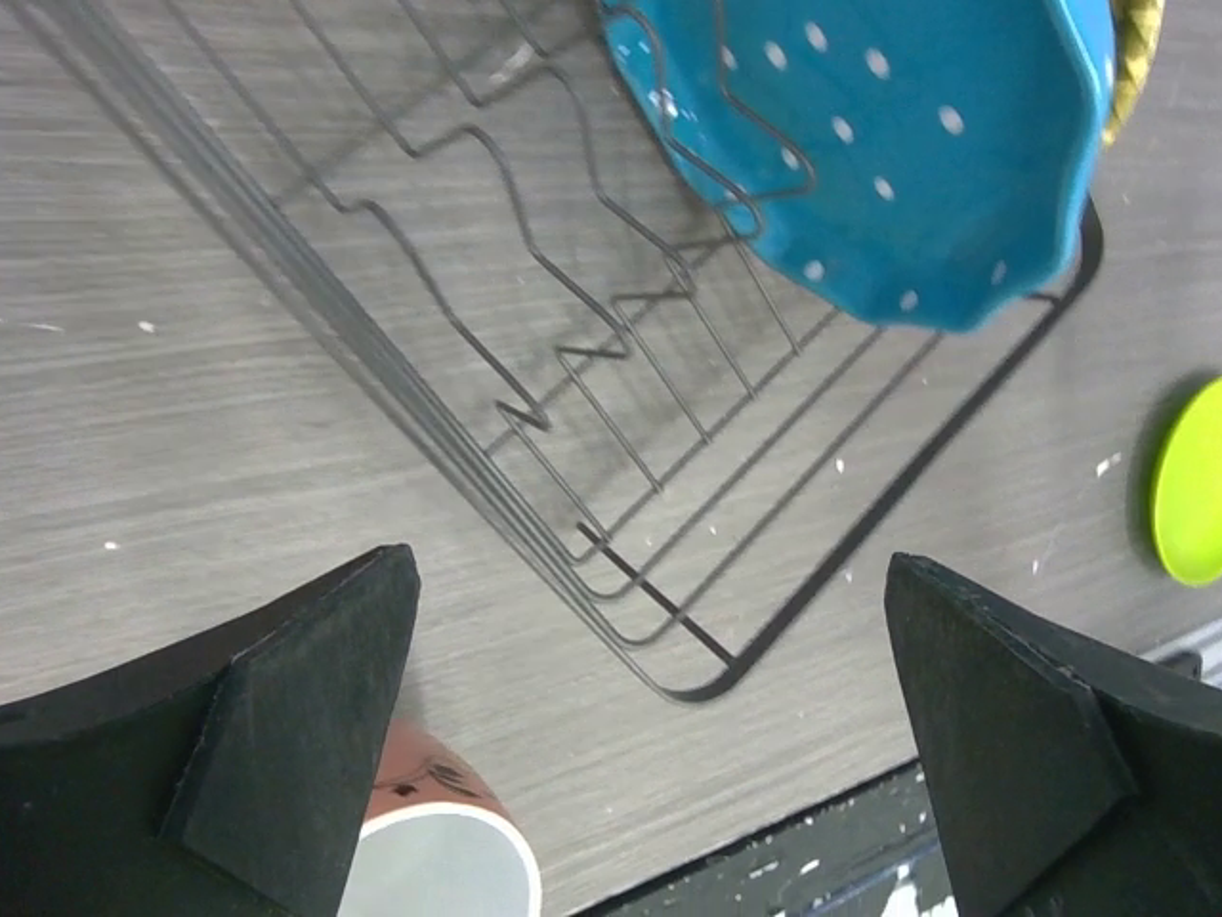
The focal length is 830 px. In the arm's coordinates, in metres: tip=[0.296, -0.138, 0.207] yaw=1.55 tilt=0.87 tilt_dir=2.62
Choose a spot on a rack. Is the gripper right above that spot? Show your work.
Rack: pixel (407, 148)
Going straight down, the gripper lands at: (402, 448)
Gap right in the picture ≈ 0.005 m
Gap up in the picture ≈ 0.109 m
Picture right, in the arm's axes = (cos(yaw), sin(yaw)) = (cos(1.55), sin(1.55)) = (0.021, 1.000)
Picture up, in the arm's axes = (-sin(yaw), cos(yaw)) = (-1.000, 0.021)
Move = gap right * picture right + gap up * picture up = 0.005 * (0.021, 1.000) + 0.109 * (-1.000, 0.021) = (-0.109, 0.007) m
Target = tip + move = (0.296, -0.138) + (-0.109, 0.007) = (0.187, -0.131) m
Length of the move = sqrt((-0.109)^2 + 0.007^2) = 0.109 m
Lined up (within 0.02 m)? 0.109 >= 0.02, so no
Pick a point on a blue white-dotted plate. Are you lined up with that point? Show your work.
Blue white-dotted plate: pixel (896, 119)
Going straight down, the gripper lands at: (402, 448)
Gap right in the picture ≈ 0.117 m
Gap up in the picture ≈ 0.105 m
Picture right, in the arm's axes = (cos(yaw), sin(yaw)) = (cos(1.55), sin(1.55)) = (0.021, 1.000)
Picture up, in the arm's axes = (-sin(yaw), cos(yaw)) = (-1.000, 0.021)
Move = gap right * picture right + gap up * picture up = 0.117 * (0.021, 1.000) + 0.105 * (-1.000, 0.021) = (-0.103, 0.119) m
Target = tip + move = (0.296, -0.138) + (-0.103, 0.119) = (0.193, -0.019) m
Length of the move = sqrt((-0.103)^2 + 0.119^2) = 0.157 m
Lined up (within 0.02 m)? 0.157 >= 0.02, so no
